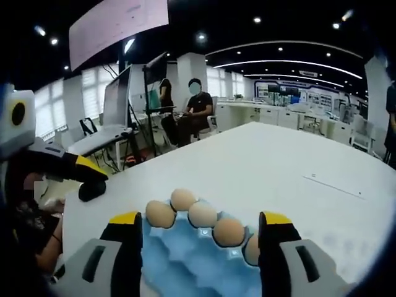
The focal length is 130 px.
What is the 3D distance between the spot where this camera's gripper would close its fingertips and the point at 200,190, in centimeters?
16.4

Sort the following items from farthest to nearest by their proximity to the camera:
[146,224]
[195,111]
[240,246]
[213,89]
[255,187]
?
1. [213,89]
2. [195,111]
3. [255,187]
4. [146,224]
5. [240,246]

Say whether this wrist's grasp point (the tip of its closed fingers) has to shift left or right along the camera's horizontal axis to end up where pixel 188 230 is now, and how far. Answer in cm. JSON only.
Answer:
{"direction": "left", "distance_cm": 2.8}

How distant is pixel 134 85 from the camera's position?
3.52 m

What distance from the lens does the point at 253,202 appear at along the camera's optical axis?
0.24 meters

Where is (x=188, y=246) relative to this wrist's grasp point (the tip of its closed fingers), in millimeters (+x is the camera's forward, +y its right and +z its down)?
(9, -26, 65)

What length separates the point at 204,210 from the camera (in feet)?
0.57

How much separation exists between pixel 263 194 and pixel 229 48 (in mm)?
4532

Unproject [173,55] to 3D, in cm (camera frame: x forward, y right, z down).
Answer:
(358.2, -96.0, -342.5)

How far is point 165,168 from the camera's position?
1.285 feet

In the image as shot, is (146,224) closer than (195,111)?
Yes

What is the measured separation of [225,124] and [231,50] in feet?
9.62

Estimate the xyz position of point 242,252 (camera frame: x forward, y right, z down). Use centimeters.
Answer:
(11.8, 5.1, 12.0)

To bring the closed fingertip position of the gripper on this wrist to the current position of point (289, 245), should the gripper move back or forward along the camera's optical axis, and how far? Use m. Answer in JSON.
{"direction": "back", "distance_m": 0.078}

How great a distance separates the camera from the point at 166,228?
16.7cm

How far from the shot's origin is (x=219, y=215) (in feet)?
0.55

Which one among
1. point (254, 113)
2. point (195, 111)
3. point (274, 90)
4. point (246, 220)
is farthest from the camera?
point (274, 90)

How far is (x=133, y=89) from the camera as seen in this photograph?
352.2 cm

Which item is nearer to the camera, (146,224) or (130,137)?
(146,224)

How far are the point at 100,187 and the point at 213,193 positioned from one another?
12.01 inches

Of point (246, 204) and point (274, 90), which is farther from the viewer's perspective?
point (274, 90)

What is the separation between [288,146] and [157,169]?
52.9 cm

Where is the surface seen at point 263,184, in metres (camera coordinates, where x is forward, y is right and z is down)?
(0.284, 0.152, 0.076)

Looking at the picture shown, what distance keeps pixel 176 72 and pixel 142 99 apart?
178.0 centimetres

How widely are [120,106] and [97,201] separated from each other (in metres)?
0.36

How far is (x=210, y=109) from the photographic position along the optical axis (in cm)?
188.7

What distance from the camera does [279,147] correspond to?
0.47 m
